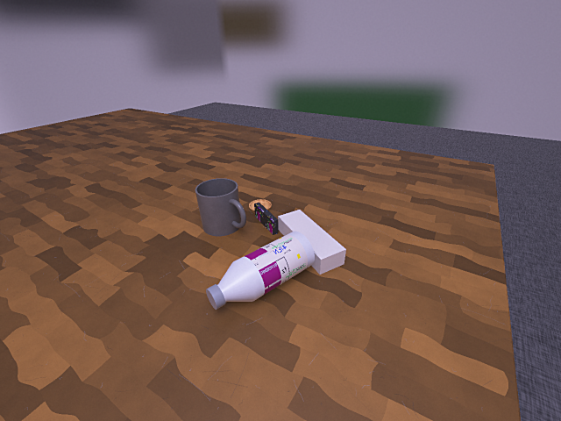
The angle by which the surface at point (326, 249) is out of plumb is 90 degrees.
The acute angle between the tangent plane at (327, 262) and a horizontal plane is 90 degrees.
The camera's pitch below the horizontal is 32 degrees.
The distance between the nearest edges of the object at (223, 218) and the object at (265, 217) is 3.1 centimetres.
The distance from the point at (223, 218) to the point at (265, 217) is 8.2 centimetres.
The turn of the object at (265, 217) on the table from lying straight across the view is 59 degrees.
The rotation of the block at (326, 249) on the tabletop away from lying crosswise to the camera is 62 degrees.
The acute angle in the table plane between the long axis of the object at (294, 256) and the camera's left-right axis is 39 degrees.
